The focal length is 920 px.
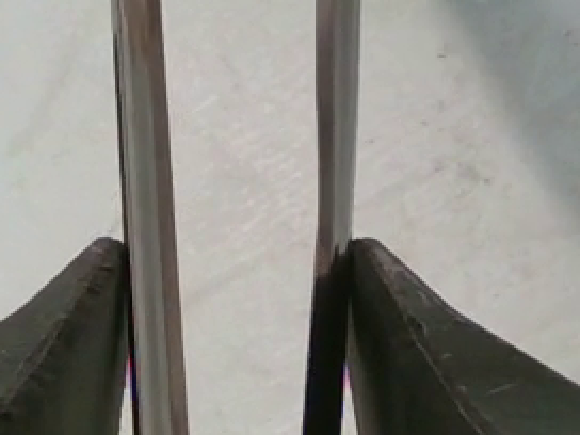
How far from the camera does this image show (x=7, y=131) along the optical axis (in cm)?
26.3

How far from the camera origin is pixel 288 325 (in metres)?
0.26

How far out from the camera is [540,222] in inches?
9.00

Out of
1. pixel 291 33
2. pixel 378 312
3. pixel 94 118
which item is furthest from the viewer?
pixel 94 118

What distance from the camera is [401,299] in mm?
114

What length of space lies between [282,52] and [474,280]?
0.248 feet

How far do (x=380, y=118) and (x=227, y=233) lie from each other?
54 mm

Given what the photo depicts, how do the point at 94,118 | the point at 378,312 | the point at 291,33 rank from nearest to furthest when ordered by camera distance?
1. the point at 378,312
2. the point at 291,33
3. the point at 94,118

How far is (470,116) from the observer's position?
22.6cm

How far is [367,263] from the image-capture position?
0.13 meters

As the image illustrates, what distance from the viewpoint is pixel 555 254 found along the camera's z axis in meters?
0.23

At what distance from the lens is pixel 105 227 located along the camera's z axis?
263 millimetres

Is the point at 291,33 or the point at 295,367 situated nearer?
the point at 291,33

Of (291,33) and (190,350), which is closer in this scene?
(291,33)

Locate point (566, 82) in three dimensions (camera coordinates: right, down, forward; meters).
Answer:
(0.065, -0.032, 0.218)

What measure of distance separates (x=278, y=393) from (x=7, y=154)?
10.4 cm

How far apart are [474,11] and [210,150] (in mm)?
78

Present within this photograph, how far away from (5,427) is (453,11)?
17.0 centimetres

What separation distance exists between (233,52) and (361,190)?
49mm

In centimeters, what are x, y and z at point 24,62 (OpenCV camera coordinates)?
(-7.6, -4.4, 25.6)

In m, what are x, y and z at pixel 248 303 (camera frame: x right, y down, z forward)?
(-0.012, 0.023, 0.256)

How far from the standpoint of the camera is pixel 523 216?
23.0 centimetres

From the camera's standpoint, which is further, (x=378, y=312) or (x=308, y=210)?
(x=308, y=210)
